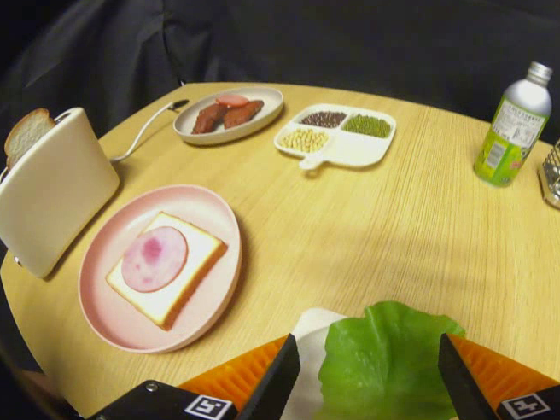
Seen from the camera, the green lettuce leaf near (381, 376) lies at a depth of 5in.
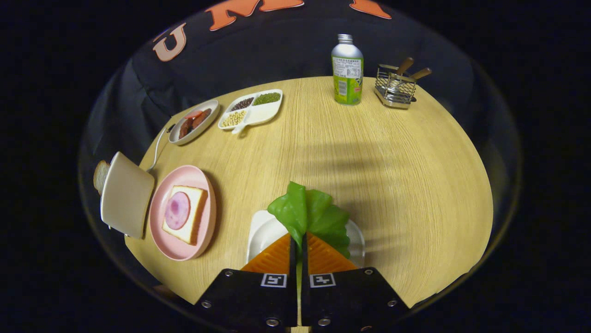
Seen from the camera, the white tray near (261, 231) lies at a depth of 7in.
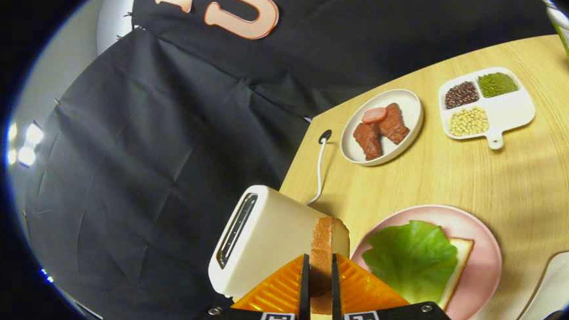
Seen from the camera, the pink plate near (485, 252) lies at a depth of 5in.
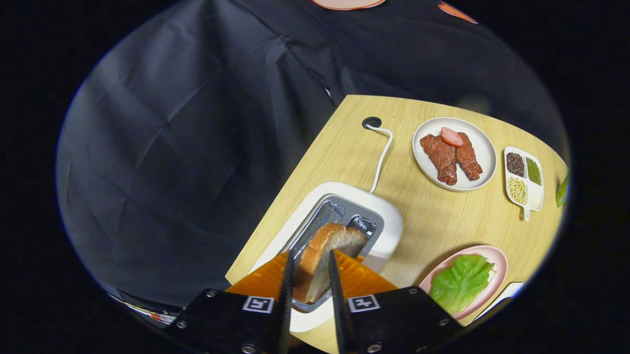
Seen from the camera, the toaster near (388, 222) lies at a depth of 6in.
